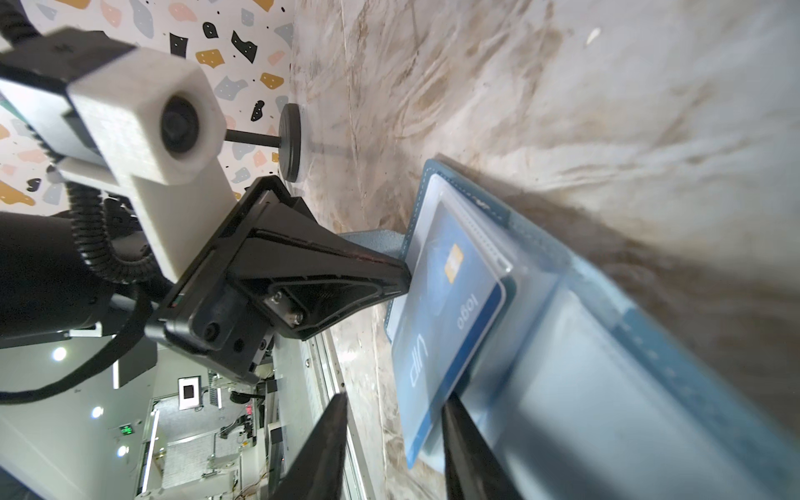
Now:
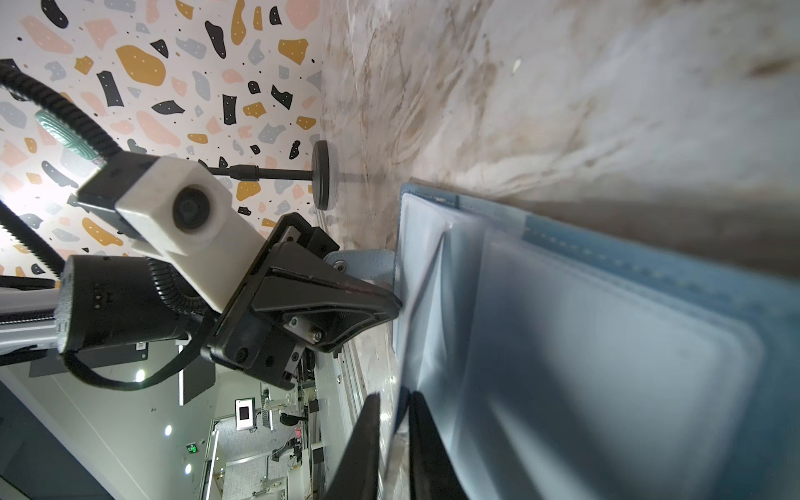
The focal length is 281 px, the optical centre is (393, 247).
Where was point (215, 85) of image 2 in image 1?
[160, 20]
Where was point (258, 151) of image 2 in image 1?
hidden
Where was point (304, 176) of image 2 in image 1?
[270, 142]
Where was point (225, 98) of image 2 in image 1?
[173, 38]
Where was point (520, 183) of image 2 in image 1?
[584, 174]
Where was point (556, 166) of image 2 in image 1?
[641, 160]
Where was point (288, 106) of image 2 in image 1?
[251, 59]
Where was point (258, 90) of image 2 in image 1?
[215, 34]
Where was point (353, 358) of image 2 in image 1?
[326, 345]
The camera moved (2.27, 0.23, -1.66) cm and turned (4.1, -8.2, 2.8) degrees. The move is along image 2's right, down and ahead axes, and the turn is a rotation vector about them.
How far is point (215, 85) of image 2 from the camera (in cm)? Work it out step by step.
In image 1: (160, 20)
Lens distortion: small, but non-square pixels can throw off triangulation
Depth by eye ≈ 53.1 cm
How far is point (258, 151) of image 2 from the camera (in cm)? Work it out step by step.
In image 1: hidden, so can't triangulate
Depth by eye ≈ 61.2 cm
